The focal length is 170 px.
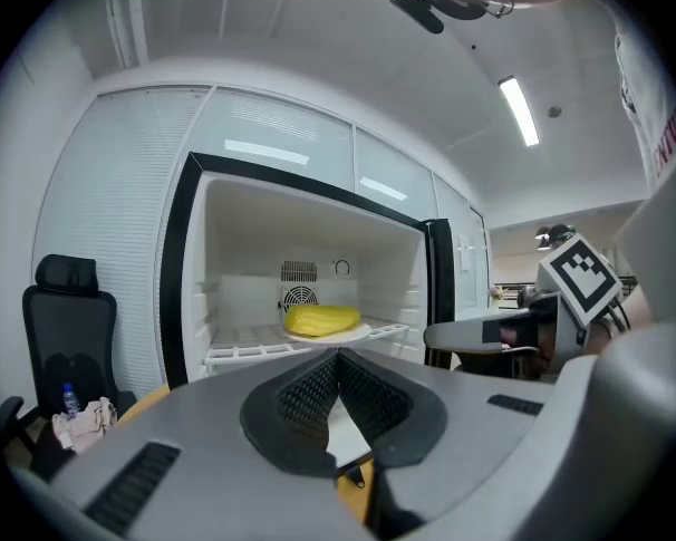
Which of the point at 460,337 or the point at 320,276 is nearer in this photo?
the point at 460,337

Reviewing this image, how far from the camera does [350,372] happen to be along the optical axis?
8.9cm

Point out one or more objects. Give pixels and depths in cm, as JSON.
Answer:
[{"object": "corn", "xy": [321, 318], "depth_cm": 24.1}]

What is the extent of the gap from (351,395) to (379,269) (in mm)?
329

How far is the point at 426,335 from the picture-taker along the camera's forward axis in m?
0.152

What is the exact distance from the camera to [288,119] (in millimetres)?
851

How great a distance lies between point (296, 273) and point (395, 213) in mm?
241

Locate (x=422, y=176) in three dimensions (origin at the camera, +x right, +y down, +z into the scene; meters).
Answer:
(0.878, -0.974, 1.504)

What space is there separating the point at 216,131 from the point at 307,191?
3.392 ft

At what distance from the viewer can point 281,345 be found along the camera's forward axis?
0.208 meters

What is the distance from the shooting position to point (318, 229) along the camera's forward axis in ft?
0.894

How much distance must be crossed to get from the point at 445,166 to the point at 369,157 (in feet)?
5.086

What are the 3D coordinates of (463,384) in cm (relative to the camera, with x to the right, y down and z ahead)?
(5.4, 4.9, 5.4)

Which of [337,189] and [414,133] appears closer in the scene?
[337,189]

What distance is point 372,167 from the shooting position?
1148 mm

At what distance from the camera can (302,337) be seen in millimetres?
222

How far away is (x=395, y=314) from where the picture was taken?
1.149 ft

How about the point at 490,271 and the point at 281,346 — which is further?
the point at 490,271
